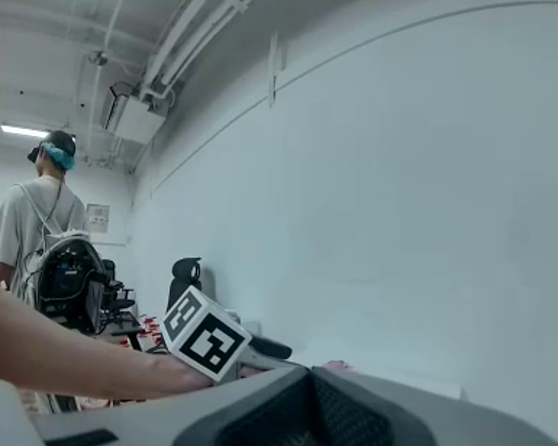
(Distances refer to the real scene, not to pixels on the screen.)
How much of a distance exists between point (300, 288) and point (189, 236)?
4.027ft

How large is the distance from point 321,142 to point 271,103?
50.4 centimetres

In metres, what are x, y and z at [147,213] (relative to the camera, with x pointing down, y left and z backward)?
(-0.183, 1.891, -3.009)

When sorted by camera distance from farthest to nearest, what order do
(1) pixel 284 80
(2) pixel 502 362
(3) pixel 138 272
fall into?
(3) pixel 138 272
(1) pixel 284 80
(2) pixel 502 362

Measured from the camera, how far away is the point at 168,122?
282.7 centimetres

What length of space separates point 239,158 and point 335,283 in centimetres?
96.8

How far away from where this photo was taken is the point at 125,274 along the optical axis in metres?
4.037

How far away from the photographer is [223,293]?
1305mm

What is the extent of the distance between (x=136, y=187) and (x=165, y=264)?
2506 millimetres

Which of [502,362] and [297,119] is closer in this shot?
[502,362]

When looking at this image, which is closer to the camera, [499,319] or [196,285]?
[499,319]

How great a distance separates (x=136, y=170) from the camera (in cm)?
405.5

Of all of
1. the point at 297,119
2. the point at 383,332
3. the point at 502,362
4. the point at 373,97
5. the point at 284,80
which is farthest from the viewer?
the point at 284,80

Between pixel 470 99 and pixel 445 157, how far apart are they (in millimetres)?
228

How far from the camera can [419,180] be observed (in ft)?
2.012

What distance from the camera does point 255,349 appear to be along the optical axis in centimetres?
30.3

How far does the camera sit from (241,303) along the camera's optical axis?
1.169 meters

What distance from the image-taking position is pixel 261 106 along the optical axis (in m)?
1.298

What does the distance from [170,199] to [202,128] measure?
81.3cm

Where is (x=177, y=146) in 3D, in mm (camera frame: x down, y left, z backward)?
(-846, 1107, -2338)

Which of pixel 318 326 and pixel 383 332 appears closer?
pixel 383 332

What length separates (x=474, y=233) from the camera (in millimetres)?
469

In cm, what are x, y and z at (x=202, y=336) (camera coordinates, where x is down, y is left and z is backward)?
(11.3, 8.2, -20.2)
